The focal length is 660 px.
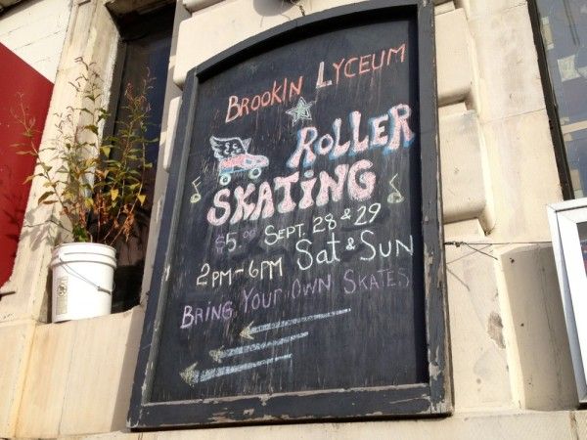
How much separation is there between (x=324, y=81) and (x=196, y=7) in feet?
4.39

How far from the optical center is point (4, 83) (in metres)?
4.34

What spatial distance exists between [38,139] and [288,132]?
6.80 ft

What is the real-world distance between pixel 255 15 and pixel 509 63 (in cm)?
145

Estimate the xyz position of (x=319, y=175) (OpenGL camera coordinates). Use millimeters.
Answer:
(117, 201, -2982)

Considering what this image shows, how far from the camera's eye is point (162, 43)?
4945 mm

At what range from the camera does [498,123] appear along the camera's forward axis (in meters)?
3.04

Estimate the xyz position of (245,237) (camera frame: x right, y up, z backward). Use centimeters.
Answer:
(-22, -8, -304)

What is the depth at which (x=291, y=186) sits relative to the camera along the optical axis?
9.96 ft

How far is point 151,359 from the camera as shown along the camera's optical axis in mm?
2912

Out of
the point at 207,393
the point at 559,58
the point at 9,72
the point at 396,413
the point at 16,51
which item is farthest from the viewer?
the point at 16,51

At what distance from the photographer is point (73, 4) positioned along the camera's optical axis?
5.08 m

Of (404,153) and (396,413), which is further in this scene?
(404,153)

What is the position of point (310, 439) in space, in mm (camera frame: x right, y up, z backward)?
(63, -809, -2430)

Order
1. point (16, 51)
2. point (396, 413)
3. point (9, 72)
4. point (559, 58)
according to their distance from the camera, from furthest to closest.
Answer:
point (16, 51), point (9, 72), point (559, 58), point (396, 413)

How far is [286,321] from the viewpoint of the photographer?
2.72 metres

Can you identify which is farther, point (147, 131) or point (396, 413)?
point (147, 131)

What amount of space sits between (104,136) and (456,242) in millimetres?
2895

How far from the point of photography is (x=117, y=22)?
515 cm

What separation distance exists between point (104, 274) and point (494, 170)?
2.14 m

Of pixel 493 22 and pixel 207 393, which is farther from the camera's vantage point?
pixel 493 22

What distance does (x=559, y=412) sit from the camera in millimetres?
2143

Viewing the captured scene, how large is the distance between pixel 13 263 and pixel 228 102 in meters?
1.68
